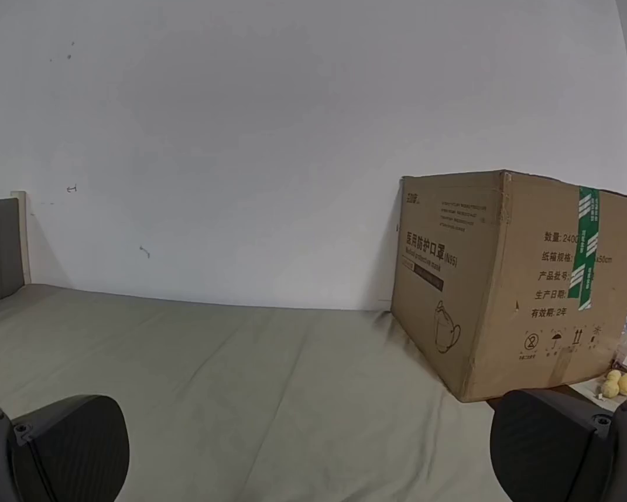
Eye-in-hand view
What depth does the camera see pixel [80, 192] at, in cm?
107.4 cm, roughly.
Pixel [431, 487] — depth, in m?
Depth: 0.413 m.
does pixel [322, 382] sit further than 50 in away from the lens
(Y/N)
N
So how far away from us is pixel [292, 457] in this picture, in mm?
About 482 mm.
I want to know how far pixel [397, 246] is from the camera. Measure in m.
Estimated at 1.194 m.
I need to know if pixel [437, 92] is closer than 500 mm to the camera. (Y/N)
N
